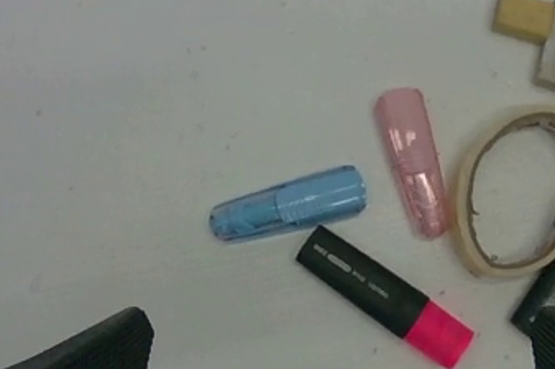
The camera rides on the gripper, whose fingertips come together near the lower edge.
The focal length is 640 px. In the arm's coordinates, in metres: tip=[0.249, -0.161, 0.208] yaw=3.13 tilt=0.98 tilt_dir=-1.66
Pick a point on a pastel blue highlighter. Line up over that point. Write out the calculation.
Pastel blue highlighter: at (288, 202)
Going straight down, the gripper lands at: (302, 343)
Error right in the picture ≈ -0.009 m
Error up in the picture ≈ 0.075 m
Picture right, in the arm's axes = (cos(yaw), sin(yaw)) = (cos(3.13), sin(3.13)) = (-1.000, 0.012)
Picture up, in the arm's axes = (-sin(yaw), cos(yaw)) = (-0.012, -1.000)
Move = error right × picture right + error up × picture up = -0.009 × (-1.000, 0.012) + 0.075 × (-0.012, -1.000) = (0.008, -0.075) m
Target = tip + move = (0.249, -0.161) + (0.008, -0.075) = (0.257, -0.236) m
Distance to move = √(0.008² + (-0.075)²) = 0.075 m
Lined up already (within 0.02 m)? 0.075 ≥ 0.02, so no
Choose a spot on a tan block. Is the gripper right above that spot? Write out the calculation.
Tan block: at (526, 12)
Going straight down, the gripper lands at: (302, 343)
Error right in the picture ≈ 0.127 m
Error up in the picture ≈ 0.193 m
Picture right, in the arm's axes = (cos(yaw), sin(yaw)) = (cos(3.13), sin(3.13)) = (-1.000, 0.012)
Picture up, in the arm's axes = (-sin(yaw), cos(yaw)) = (-0.012, -1.000)
Move = error right × picture right + error up × picture up = 0.127 × (-1.000, 0.012) + 0.193 × (-0.012, -1.000) = (-0.129, -0.191) m
Target = tip + move = (0.249, -0.161) + (-0.129, -0.191) = (0.120, -0.352) m
Distance to move = √((-0.129)² + (-0.191)²) = 0.230 m
Lined up (within 0.02 m)? 0.230 ≥ 0.02, so no
